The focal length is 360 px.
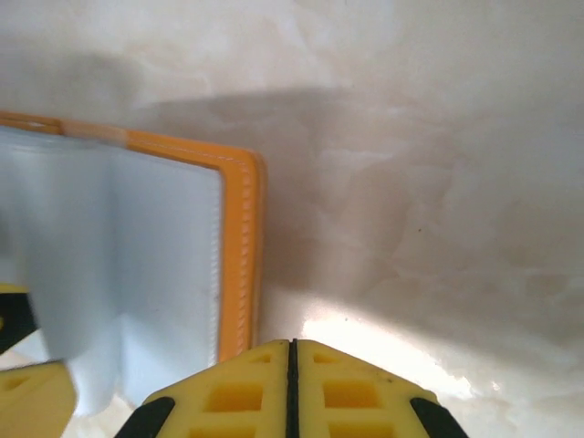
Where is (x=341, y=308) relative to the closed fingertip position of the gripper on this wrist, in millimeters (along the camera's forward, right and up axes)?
(21, 15, 8)

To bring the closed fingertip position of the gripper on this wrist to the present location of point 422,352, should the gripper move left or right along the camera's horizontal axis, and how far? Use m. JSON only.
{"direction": "right", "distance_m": 0.039}

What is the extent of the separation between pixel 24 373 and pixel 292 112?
10.1cm

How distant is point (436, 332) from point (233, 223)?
6.8 centimetres

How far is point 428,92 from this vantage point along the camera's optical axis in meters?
0.095

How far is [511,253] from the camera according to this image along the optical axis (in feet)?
0.314

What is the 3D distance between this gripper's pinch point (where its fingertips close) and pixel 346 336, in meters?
0.028

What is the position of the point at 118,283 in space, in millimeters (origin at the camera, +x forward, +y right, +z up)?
(115, -56, -19)

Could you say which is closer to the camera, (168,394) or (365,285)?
(168,394)

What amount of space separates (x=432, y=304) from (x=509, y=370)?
28mm

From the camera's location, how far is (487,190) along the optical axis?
9.5 centimetres

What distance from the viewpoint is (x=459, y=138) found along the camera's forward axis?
95 mm

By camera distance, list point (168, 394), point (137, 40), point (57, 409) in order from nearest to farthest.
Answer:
point (168, 394), point (57, 409), point (137, 40)

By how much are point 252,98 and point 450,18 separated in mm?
59

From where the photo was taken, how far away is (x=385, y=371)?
7.2 centimetres

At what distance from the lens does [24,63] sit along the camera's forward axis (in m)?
0.141

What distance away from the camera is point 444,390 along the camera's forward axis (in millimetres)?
108

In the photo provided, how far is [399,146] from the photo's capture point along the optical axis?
0.329ft

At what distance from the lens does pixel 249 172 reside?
83mm

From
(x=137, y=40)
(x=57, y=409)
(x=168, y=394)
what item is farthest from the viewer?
(x=137, y=40)

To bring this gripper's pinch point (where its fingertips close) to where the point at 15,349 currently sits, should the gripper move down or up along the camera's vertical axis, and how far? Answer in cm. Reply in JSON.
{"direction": "down", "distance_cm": 1.9}

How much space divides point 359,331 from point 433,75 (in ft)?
0.256

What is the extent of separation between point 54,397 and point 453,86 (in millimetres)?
133

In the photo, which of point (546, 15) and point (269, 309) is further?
point (269, 309)

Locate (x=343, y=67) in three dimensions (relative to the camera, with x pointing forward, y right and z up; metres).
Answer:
(0.102, 0.015, 0.044)

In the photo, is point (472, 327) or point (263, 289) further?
point (263, 289)

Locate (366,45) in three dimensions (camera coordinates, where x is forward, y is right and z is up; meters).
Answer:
(0.099, 0.020, 0.049)
